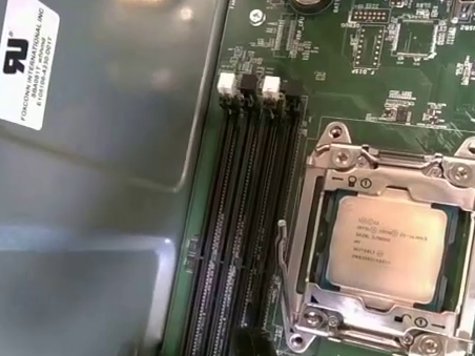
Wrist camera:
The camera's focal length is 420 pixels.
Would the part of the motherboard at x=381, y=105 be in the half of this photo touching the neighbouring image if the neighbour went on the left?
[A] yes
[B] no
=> [B] no
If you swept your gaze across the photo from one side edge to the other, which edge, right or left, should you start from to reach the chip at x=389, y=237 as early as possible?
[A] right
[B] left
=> [A] right
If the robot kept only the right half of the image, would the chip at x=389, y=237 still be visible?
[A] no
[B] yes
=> [B] yes
